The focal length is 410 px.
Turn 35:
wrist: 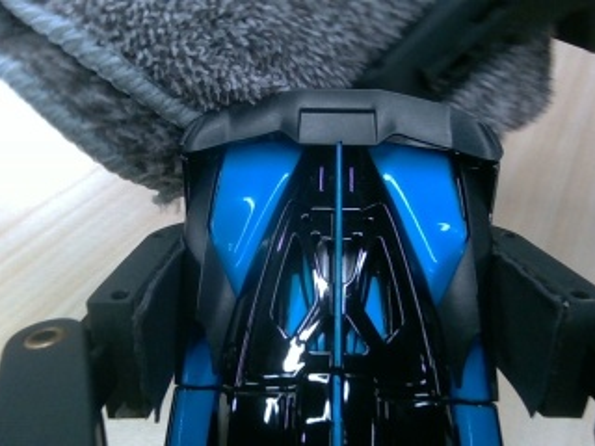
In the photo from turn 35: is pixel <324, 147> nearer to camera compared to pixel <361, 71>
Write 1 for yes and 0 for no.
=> 1
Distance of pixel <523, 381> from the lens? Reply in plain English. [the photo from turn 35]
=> Along the camera's viewing axis, pixel <523, 381> is 7.1 cm out.
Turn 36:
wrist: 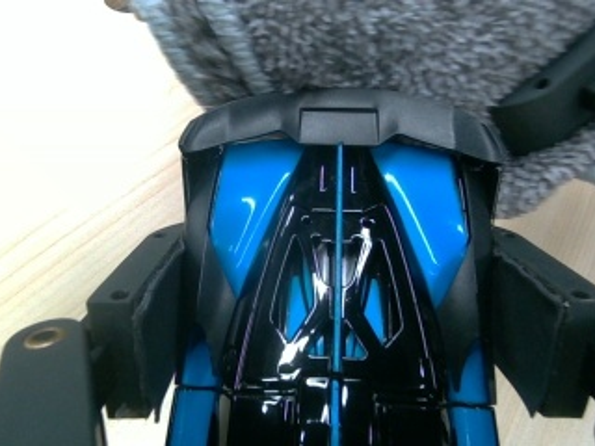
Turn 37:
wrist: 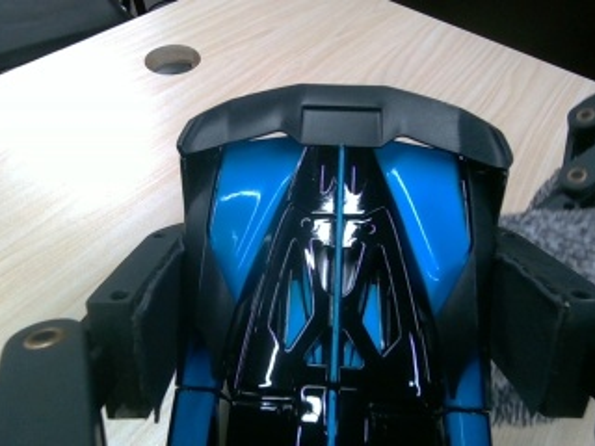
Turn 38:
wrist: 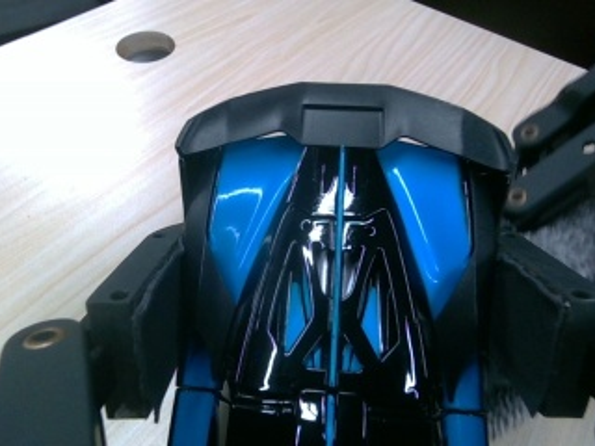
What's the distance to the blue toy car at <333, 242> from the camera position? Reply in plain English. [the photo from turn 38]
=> The camera is separated from the blue toy car at <333, 242> by 7.9 cm.
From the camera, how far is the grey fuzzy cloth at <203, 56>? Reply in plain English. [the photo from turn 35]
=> The scene depth at the grey fuzzy cloth at <203, 56> is 9.6 cm.
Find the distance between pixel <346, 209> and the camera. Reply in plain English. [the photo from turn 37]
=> Pixel <346, 209> is at a depth of 8.0 cm.
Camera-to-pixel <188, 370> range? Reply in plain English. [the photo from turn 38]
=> The distance from the camera to pixel <188, 370> comes out to 7.8 cm.
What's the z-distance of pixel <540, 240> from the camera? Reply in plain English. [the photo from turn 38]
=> As far as I can tell, pixel <540, 240> is 12.8 cm from the camera.
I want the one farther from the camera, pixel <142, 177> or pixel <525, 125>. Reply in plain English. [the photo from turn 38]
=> Comparing pixel <525, 125> and pixel <142, 177>, the more distant object is pixel <142, 177>.
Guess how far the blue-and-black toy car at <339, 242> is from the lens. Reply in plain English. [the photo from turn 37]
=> The blue-and-black toy car at <339, 242> lies at roughly 7.9 cm from the camera.
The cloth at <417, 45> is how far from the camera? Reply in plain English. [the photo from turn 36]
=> In camera coordinates, the cloth at <417, 45> has a depth of 9.5 cm.
